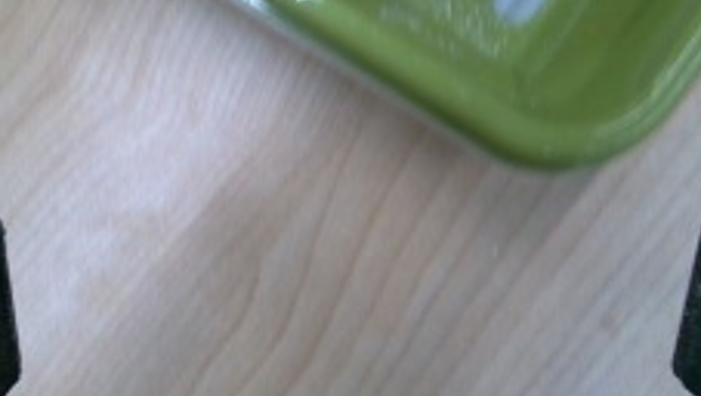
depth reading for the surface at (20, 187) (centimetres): 15
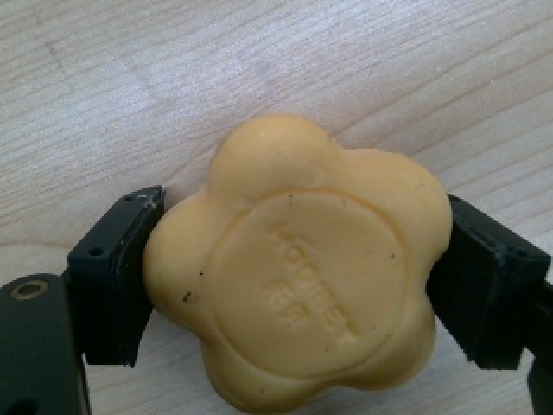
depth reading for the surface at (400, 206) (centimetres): 7
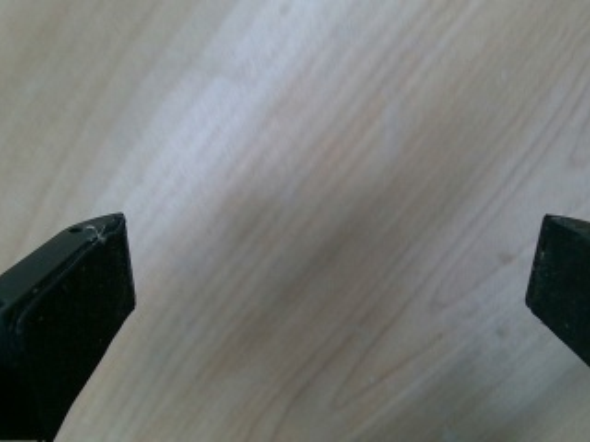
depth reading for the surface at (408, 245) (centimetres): 13
